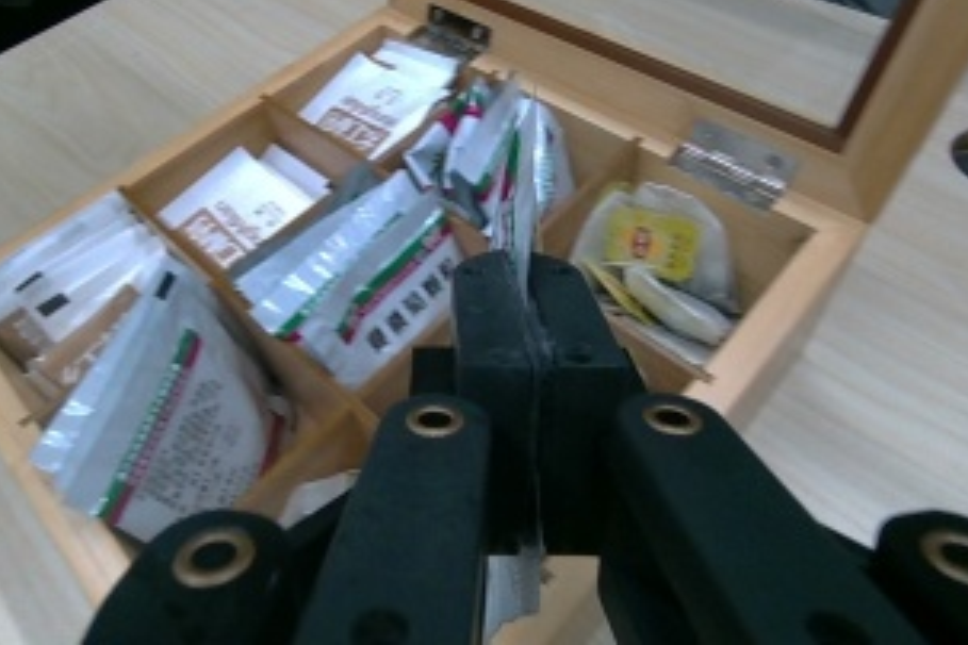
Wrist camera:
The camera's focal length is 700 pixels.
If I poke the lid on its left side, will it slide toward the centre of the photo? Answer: No.
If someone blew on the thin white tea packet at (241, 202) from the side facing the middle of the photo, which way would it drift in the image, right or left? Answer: Left.
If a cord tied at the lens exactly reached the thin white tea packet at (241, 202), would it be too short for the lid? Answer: Yes.
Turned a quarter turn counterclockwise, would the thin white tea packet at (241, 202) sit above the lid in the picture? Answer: No.
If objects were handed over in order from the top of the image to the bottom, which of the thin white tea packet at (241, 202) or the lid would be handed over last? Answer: The thin white tea packet.
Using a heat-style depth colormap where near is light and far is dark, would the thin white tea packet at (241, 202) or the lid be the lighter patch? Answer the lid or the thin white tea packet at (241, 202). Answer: The thin white tea packet.
